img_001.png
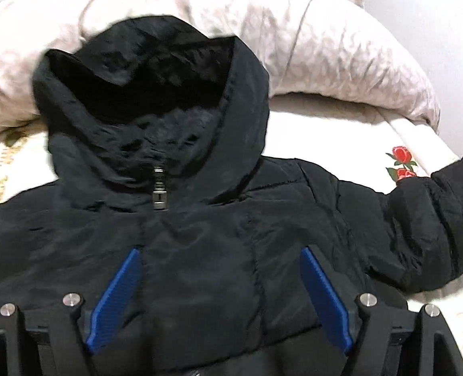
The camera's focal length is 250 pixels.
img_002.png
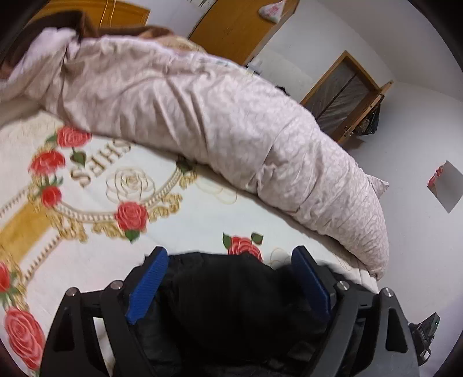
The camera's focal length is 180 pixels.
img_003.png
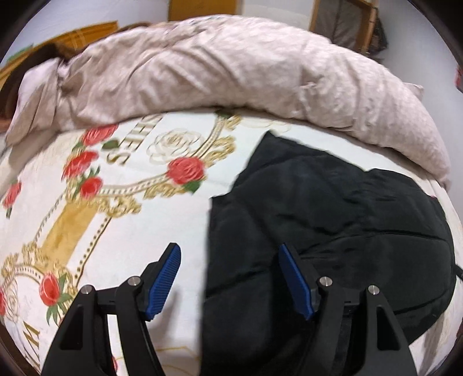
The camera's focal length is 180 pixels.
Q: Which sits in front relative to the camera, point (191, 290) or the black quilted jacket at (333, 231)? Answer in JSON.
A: {"estimate": "black quilted jacket at (333, 231)"}
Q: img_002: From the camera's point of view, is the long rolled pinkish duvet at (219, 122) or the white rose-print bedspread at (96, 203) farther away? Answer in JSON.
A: {"estimate": "long rolled pinkish duvet"}
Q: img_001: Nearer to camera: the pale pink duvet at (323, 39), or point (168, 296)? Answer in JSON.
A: {"estimate": "point (168, 296)"}
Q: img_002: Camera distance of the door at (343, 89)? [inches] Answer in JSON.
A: {"estimate_in": 81}
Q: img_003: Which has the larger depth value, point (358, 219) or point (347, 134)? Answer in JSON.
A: {"estimate": "point (347, 134)"}
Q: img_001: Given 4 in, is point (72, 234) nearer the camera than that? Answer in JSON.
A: {"estimate": false}
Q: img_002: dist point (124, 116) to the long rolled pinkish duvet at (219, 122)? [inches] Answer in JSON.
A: {"estimate_in": 9}
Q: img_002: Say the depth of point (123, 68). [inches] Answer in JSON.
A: {"estimate_in": 12}
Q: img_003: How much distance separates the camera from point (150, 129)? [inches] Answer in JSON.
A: {"estimate_in": 13}
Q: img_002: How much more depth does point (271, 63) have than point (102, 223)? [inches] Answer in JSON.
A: {"estimate_in": 67}
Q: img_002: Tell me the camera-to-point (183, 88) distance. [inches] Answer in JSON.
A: {"estimate_in": 15}
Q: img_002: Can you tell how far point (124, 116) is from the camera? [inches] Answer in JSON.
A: {"estimate_in": 13}
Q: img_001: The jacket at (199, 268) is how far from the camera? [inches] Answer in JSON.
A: {"estimate_in": 8}
